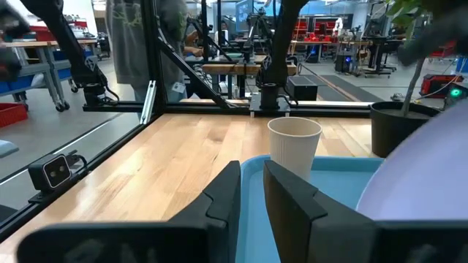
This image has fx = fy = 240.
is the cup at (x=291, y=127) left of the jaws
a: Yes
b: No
b
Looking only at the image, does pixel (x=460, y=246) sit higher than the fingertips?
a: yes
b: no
b
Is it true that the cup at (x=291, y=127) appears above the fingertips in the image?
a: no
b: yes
b
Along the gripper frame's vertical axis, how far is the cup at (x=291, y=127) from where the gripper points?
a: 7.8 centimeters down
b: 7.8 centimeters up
a
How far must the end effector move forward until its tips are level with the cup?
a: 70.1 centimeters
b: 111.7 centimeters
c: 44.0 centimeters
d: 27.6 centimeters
d
